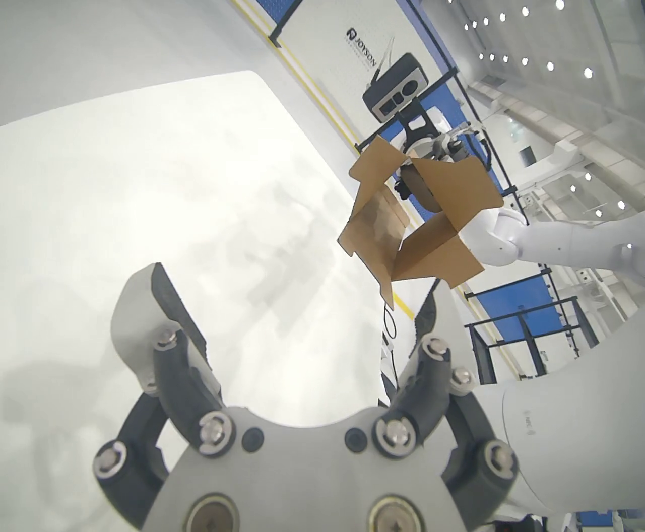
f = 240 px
### Which has more distance from the camera: point (497, 122) or point (58, 196)? Use a full sentence.
Measured from the camera, the farther of point (58, 196) and point (497, 122) is point (497, 122).

### what's the gap in depth from point (392, 84) to point (518, 129)
Use a full sentence.
Along the optical axis, point (518, 129) is offset behind point (392, 84) by 4.51 m.

### What's the camera depth reading for point (561, 133)? Tell me briefly.
The camera depth at point (561, 133) is 4.34 m.

### Can you tell how far point (196, 118) is from the camera? Tell me briefly.
The distance from the camera to point (196, 118) is 0.35 m.

### Camera-to-point (486, 371) range? Tell me briefly.
Point (486, 371) sits 1.64 m from the camera.

